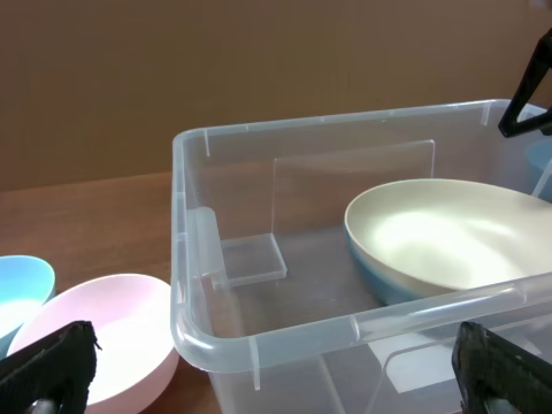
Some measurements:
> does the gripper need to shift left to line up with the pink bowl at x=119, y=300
yep
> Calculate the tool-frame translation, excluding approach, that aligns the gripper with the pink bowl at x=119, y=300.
left: 0.133 m, down: 0.135 m
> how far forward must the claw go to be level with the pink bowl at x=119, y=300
0.174 m
